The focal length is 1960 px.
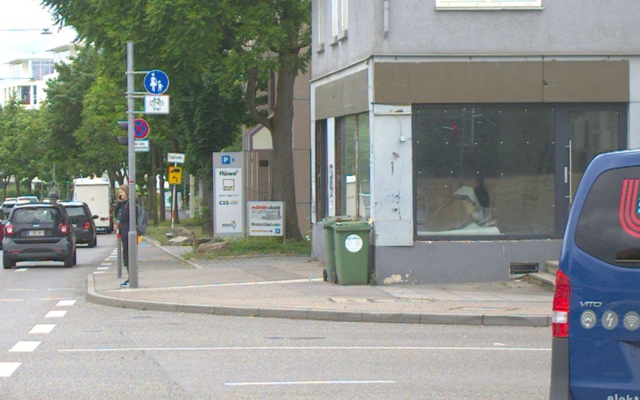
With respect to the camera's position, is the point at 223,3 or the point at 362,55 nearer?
the point at 362,55

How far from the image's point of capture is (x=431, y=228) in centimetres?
3138

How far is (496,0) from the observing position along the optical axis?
31376 millimetres

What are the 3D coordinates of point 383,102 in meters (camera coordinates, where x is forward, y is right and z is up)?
(32.72, 1.04, 1.60)

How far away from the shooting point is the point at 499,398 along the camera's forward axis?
16319mm

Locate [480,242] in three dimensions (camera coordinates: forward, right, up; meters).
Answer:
(31.43, 2.55, -0.68)

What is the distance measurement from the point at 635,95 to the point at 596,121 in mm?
735

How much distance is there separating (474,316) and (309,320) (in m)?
2.18

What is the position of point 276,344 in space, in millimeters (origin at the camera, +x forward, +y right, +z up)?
(21149, -470, -1550)

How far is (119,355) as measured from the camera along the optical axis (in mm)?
19555

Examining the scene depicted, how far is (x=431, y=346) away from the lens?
21124 millimetres

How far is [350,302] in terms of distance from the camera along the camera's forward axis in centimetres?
2673

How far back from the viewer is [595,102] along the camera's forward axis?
103 feet

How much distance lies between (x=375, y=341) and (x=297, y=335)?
132 centimetres

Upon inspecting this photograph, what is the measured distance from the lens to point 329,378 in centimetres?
1744

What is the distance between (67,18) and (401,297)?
24172mm

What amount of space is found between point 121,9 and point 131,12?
27 cm

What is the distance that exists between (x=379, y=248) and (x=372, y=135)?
13.1 ft

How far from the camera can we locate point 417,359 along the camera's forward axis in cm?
1976
